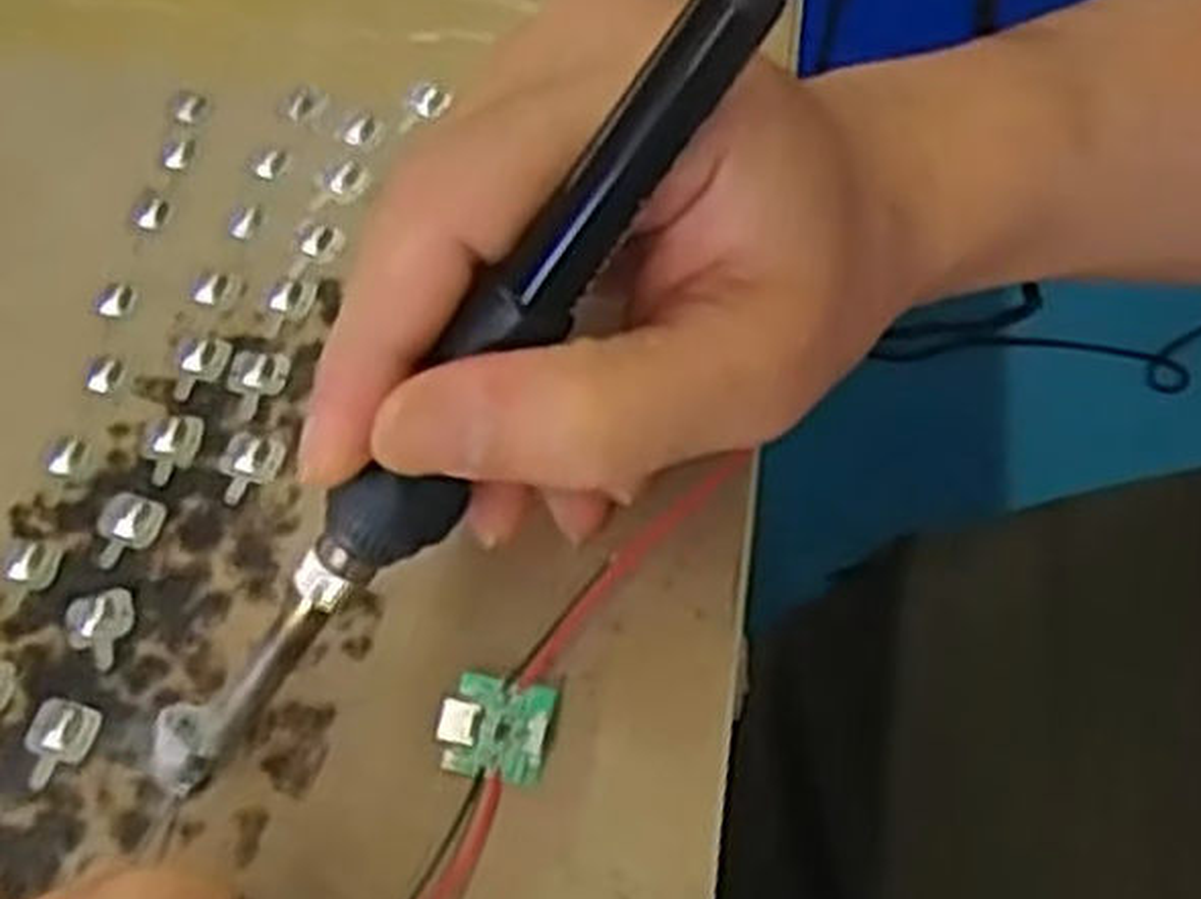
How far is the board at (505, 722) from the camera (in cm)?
27.2
